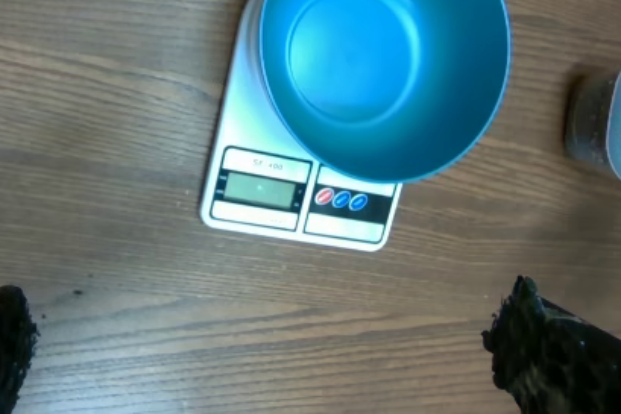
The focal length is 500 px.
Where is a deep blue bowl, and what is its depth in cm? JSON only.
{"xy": [386, 21], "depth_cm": 36.7}
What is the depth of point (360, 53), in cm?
36.5
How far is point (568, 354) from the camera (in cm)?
7.8
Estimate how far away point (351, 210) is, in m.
0.384
